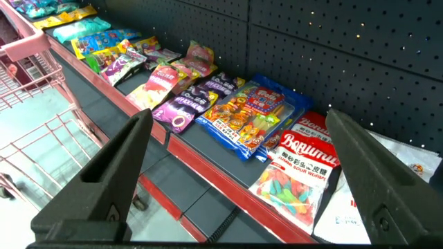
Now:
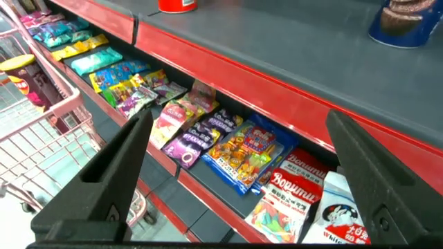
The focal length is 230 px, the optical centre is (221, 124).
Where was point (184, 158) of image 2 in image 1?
[175, 121]
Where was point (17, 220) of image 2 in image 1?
out of view
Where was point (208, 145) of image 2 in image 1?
[203, 108]
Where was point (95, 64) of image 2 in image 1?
[80, 32]
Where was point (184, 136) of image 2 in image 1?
[176, 99]
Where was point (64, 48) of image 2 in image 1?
[46, 18]
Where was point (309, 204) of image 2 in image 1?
[330, 167]
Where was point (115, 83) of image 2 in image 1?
[100, 49]
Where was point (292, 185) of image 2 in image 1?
[307, 147]
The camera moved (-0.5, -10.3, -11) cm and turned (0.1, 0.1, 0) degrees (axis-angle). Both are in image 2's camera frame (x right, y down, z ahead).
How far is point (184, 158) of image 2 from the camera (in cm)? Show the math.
In image 1: (175, 121)
Lens distortion: small
With the camera's turn undone = (175, 121) rotated by (-0.1, -0.1, 0) degrees = (175, 121)
Parallax in y = 121 - 158 = -37 px
Pixels from centre = 121 - 124 = -3 px
Depth = (focal length * move down - pixels from centre * move ahead) / parallax = (230 * (-10.3) - (-3) * (-11)) / (-37) = (-2369 - 33) / (-37) = -2402 / (-37) = 64.9 cm
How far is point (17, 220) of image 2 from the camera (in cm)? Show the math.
In image 1: out of view, so can't triangulate
Estimated depth: about 109.1 cm
